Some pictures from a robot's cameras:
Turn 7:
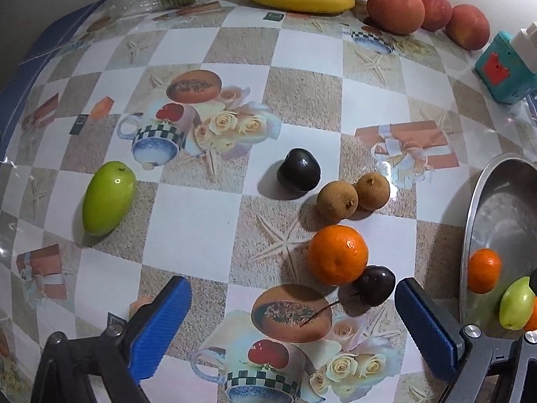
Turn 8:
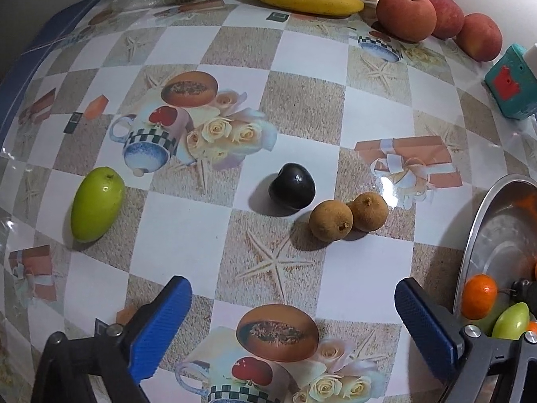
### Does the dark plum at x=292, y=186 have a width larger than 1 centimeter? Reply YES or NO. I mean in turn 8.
YES.

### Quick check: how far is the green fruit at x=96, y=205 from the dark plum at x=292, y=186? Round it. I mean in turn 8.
13 centimeters.

